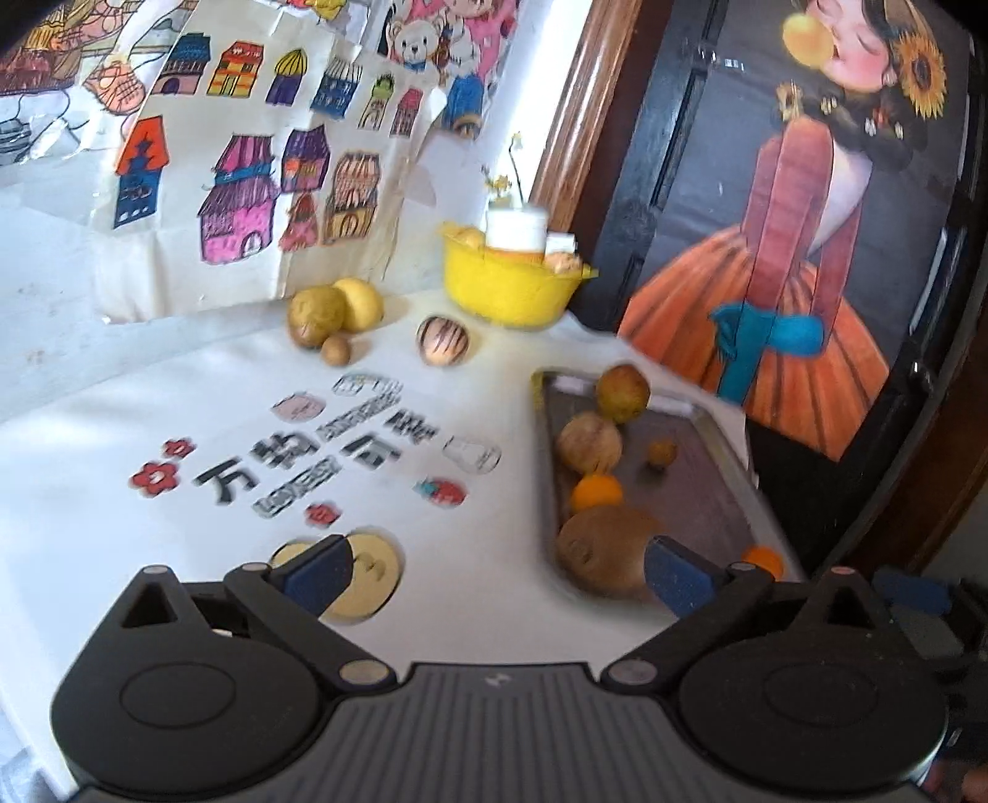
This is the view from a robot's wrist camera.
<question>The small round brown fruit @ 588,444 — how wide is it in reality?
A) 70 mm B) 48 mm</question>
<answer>B</answer>
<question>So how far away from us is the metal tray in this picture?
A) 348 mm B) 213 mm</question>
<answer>A</answer>
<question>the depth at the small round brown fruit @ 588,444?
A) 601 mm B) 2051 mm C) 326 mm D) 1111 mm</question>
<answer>C</answer>
